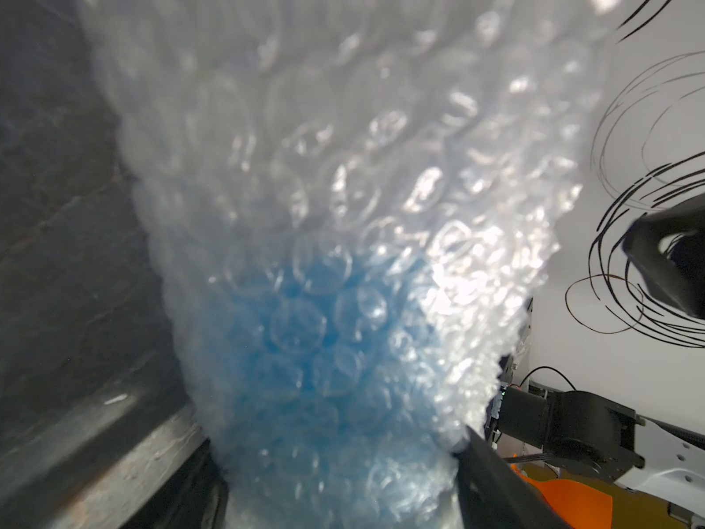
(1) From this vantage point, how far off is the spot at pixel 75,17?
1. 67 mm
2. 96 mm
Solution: 1. 67 mm
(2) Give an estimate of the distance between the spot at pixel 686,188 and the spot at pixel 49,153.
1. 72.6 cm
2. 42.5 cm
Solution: 1. 72.6 cm
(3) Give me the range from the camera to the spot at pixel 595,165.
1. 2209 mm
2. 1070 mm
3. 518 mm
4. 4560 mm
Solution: 3. 518 mm
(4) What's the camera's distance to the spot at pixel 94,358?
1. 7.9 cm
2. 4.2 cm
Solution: 1. 7.9 cm
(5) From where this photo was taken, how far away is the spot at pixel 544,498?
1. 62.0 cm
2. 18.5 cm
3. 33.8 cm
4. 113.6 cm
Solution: 1. 62.0 cm
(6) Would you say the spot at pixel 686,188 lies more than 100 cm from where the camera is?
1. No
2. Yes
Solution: 1. No
